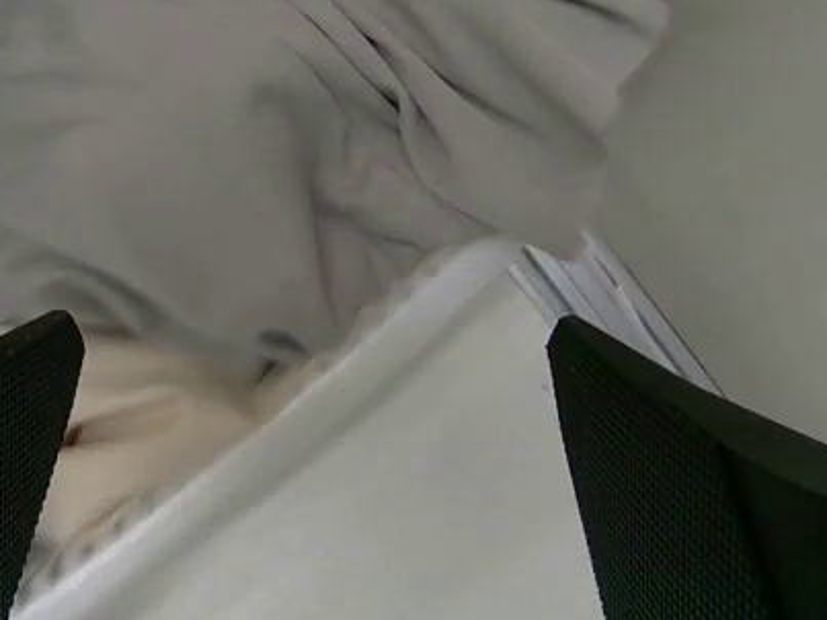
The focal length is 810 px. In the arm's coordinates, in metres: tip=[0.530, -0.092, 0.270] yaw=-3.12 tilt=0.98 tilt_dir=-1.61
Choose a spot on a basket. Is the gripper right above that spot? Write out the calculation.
Basket: pixel (386, 341)
Going straight down, the gripper lands at: (296, 323)
Offset right in the image ≈ 0.029 m
Offset up in the image ≈ -0.006 m
Image right, in the arm's axes = (cos(yaw), sin(yaw)) = (cos(-3.12), sin(-3.12)) = (-1.000, -0.022)
Image up, in the arm's axes = (-sin(yaw), cos(yaw)) = (0.022, -1.000)
Move = offset right × image right + offset up × image up = 0.029 × (-1.000, -0.022) + (-0.006) × (0.022, -1.000) = (-0.029, 0.005) m
Goal = tip + move = (0.530, -0.092) + (-0.029, 0.005) = (0.501, -0.087) m
Distance to move = √((-0.029)² + 0.005²) = 0.029 m
Lined up (within 0.02 m)? 0.029 ≥ 0.02, so no
